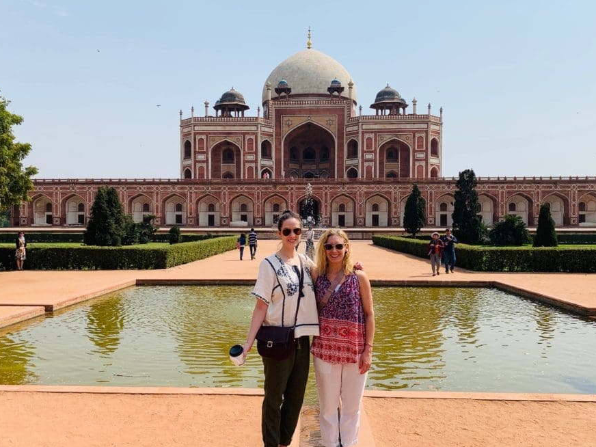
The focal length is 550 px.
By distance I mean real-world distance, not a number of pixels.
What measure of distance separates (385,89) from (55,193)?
2657 centimetres

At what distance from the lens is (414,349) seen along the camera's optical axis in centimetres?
551

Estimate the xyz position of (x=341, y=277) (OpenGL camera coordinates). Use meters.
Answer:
(0.21, -0.26, -2.69)

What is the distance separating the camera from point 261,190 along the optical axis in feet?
124

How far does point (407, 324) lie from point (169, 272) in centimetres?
682

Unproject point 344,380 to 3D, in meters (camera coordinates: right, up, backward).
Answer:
(0.23, -0.77, -2.71)

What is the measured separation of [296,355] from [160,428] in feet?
3.95

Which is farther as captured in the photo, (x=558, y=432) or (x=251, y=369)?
(x=251, y=369)

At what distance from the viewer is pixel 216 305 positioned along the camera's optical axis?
7952mm

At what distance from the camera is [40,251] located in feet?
43.5

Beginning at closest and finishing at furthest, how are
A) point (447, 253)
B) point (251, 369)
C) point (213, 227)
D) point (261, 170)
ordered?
point (251, 369) → point (447, 253) → point (213, 227) → point (261, 170)

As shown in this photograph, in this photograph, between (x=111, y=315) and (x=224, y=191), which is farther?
(x=224, y=191)

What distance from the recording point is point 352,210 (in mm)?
38200

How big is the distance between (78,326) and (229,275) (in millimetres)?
4748

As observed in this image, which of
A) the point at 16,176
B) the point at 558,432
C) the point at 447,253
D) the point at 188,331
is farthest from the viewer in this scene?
the point at 16,176

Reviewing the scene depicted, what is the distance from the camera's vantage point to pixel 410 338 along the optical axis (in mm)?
5963

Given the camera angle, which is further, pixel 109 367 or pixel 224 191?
pixel 224 191

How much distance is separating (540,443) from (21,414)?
126 inches

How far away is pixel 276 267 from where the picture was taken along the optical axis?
2657 millimetres

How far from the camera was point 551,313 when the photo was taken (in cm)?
744

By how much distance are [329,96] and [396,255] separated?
3040cm

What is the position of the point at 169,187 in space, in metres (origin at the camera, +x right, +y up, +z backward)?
(-8.82, 2.47, -37.98)

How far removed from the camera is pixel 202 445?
3066 mm
